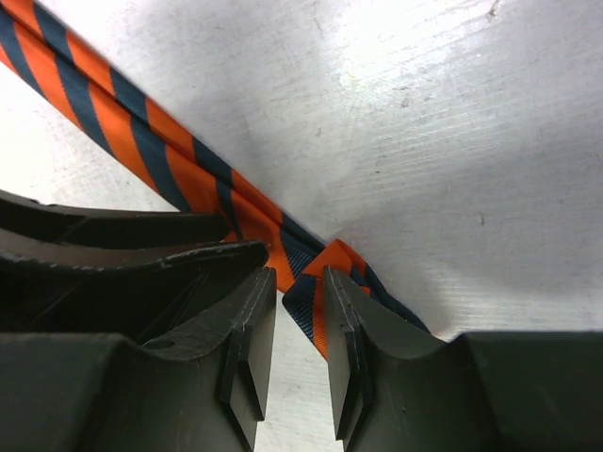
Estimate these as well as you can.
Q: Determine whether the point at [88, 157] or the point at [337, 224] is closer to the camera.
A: The point at [337, 224]
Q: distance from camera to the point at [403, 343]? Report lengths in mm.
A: 73 millimetres
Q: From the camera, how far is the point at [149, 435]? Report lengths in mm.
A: 40 millimetres
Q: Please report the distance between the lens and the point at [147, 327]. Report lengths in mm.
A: 132 millimetres
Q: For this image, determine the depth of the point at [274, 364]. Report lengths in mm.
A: 231 millimetres
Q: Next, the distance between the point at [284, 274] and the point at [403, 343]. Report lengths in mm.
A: 116 millimetres
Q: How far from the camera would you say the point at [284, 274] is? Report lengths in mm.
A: 186 millimetres
